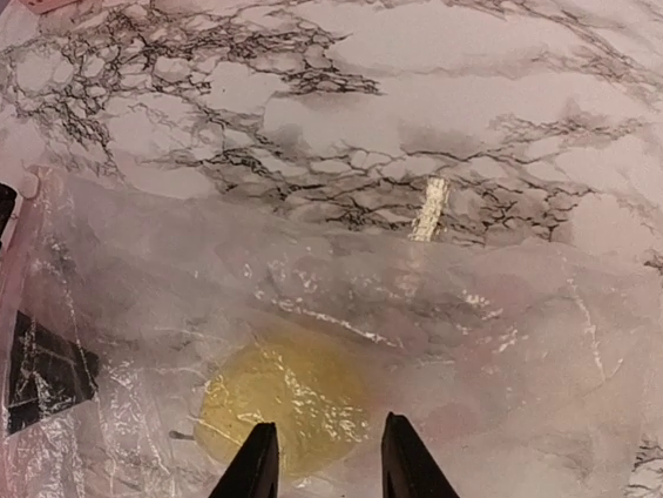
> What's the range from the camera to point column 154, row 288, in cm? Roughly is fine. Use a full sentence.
Seen from the camera, point column 154, row 288 lies at a depth of 24 centimetres.
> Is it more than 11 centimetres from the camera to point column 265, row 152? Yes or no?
Yes
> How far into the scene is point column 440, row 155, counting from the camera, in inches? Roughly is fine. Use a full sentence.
The range from the camera to point column 440, row 155 is 9 inches.
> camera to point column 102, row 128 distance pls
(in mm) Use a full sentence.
The range from the camera to point column 102, row 128 is 274 millimetres.
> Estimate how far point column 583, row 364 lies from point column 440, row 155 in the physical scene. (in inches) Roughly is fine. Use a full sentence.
In the real scene, point column 440, row 155 and point column 583, row 364 are separated by 6 inches, point to point.
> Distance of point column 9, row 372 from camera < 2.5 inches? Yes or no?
No
